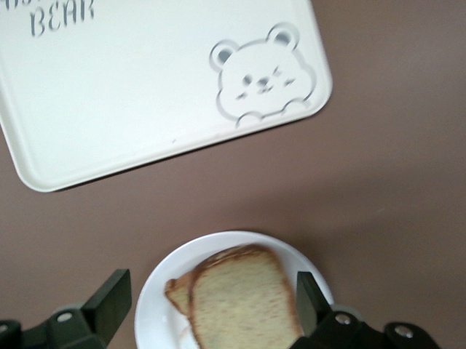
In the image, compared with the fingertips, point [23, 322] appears lower.
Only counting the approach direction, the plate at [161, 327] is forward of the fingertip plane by 14.4 centimetres.
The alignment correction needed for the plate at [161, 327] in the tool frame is 7.2 centimetres to the left and 13.3 centimetres down.
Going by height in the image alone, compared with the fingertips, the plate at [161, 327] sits lower.
